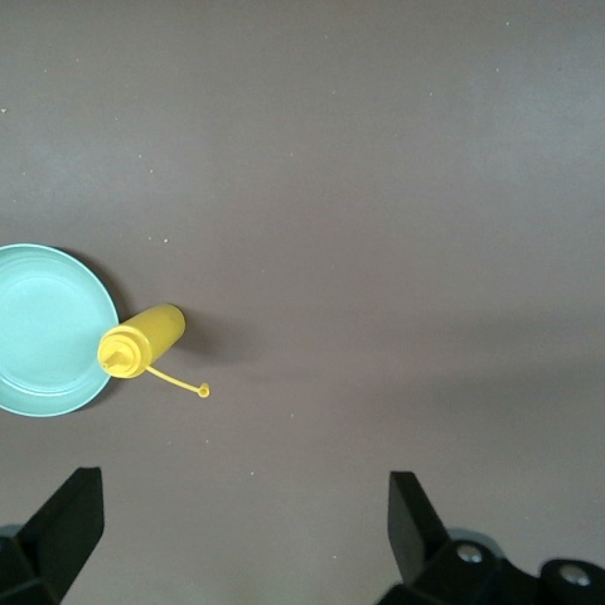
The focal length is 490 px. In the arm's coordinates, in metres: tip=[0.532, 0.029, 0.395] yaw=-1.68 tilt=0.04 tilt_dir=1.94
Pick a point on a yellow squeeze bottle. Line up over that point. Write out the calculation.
Yellow squeeze bottle: at (135, 343)
Where the gripper would land: (281, 310)
Gap right in the picture ≈ -0.121 m
Gap up in the picture ≈ -0.006 m
Picture right, in the arm's axes = (cos(yaw), sin(yaw)) = (cos(-1.68), sin(-1.68)) = (-0.109, -0.994)
Picture up, in the arm's axes = (-sin(yaw), cos(yaw)) = (0.994, -0.109)
Move = gap right × picture right + gap up × picture up = -0.121 × (-0.109, -0.994) + (-0.006) × (0.994, -0.109) = (0.007, 0.121) m
Goal = tip + move = (0.532, 0.029) + (0.007, 0.121) = (0.539, 0.150) m
Distance to move = √(0.007² + 0.121²) = 0.121 m
Lined up to begin with (within 0.02 m)? 0.121 ≥ 0.02, so no
